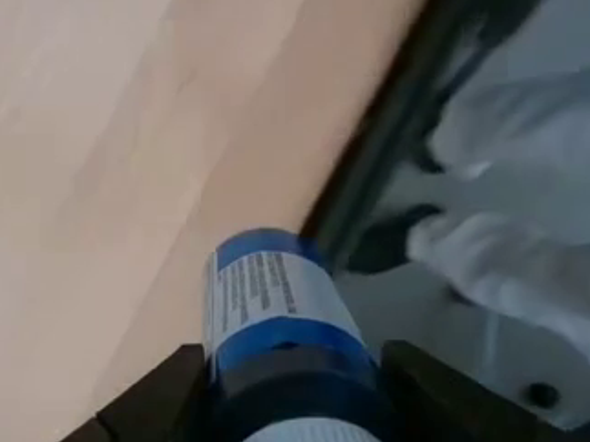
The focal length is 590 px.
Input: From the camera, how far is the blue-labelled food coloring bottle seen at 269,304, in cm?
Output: 9.8 cm
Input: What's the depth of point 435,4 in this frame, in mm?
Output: 261 mm
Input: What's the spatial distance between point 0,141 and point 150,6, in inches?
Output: 2.9 in
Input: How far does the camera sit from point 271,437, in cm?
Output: 6.9 cm
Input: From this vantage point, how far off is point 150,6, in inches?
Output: 8.4 in
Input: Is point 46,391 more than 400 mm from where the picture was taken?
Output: no
